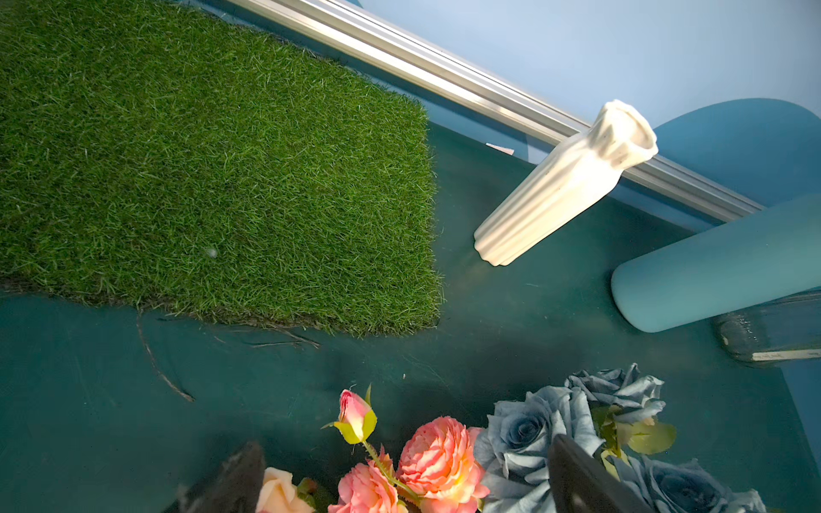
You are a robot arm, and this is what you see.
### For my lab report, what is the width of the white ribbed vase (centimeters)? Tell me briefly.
That'd be about 5.1 centimetres.

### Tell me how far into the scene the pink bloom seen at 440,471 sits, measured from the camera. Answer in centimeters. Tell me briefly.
Maybe 20.3 centimetres.

